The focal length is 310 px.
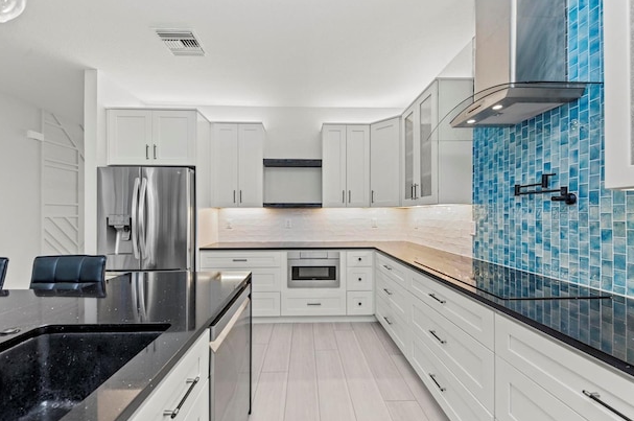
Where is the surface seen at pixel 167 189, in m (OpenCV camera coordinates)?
(-1.56, -0.22, 3.20)

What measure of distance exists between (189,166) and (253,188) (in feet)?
2.60

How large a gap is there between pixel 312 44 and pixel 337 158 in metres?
1.52

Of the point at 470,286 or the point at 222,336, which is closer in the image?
the point at 222,336

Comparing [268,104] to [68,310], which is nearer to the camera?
[68,310]

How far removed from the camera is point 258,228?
14.0 ft

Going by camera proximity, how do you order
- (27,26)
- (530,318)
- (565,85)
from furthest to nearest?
(27,26), (565,85), (530,318)

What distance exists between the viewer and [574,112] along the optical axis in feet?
5.44

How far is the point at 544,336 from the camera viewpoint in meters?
1.08

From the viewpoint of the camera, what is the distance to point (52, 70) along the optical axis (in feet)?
10.5

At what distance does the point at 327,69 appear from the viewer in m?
3.18

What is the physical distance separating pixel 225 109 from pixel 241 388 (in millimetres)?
3547

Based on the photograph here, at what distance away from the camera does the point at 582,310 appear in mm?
1213

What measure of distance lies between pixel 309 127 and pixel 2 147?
3.92 m

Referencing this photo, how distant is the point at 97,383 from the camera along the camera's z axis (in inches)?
36.4

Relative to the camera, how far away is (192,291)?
1.44 m

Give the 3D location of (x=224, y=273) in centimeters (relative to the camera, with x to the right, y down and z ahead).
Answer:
(-57, 38, 190)

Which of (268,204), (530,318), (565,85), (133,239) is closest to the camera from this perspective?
(530,318)

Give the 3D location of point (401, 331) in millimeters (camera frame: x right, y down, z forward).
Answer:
(727, 1044, 2684)

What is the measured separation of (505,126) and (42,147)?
579cm

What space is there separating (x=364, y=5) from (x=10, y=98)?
4.62 m

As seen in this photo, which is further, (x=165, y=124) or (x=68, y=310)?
(x=165, y=124)

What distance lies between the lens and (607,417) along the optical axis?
2.81 feet
